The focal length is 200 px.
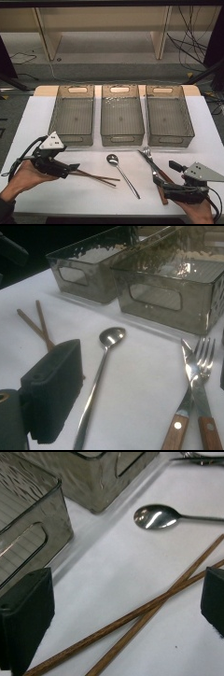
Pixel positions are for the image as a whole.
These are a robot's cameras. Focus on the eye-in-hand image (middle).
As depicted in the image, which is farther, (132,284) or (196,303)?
(132,284)

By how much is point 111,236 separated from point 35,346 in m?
0.354

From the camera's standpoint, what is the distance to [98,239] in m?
0.494

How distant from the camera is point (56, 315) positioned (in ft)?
1.247

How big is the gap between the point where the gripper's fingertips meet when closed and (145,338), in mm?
170

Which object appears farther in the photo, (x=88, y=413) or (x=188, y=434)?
(x=88, y=413)

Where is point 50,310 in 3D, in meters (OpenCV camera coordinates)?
(-0.116, -0.052, 0.398)

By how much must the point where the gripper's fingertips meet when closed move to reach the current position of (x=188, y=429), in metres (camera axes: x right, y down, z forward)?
(0.047, 0.074, 0.062)

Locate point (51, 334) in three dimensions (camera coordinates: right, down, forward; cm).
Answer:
(-9.4, -0.5, 33.3)

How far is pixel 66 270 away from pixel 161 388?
11.33 inches

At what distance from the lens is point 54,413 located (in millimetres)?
74

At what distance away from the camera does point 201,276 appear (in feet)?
1.264

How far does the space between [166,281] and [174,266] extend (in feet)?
0.745

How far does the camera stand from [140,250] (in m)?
0.339

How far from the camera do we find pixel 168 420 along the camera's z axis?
18.3cm

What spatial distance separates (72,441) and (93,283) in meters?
0.252

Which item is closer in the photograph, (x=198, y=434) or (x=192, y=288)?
(x=198, y=434)

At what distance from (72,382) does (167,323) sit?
8.60 inches

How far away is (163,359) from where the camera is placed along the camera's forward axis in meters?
0.241

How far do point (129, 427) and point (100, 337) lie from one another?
0.466 feet

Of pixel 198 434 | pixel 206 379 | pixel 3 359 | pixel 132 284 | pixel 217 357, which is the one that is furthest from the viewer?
pixel 3 359

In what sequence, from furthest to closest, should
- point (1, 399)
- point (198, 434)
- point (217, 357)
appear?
point (217, 357), point (198, 434), point (1, 399)

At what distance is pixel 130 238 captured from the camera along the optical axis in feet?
1.858

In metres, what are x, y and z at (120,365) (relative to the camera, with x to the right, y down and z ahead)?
(0.011, 0.034, 0.250)

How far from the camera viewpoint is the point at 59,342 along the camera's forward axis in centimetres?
31.4

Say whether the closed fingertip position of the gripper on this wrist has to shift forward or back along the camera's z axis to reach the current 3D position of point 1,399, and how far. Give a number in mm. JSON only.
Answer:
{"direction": "back", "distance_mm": 45}

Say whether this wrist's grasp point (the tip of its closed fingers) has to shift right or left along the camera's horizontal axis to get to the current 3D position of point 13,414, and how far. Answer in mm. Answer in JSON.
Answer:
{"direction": "left", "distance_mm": 48}
